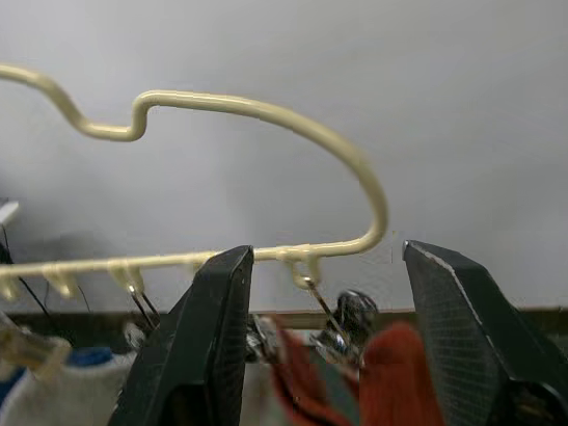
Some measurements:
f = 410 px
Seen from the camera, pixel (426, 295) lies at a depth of 9.2 centimetres.
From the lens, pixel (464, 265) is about 8.0 centimetres away.
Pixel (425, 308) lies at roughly 9.3 centimetres from the camera.
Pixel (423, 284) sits 9.5 centimetres from the camera.
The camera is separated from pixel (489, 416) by 6.4 centimetres.
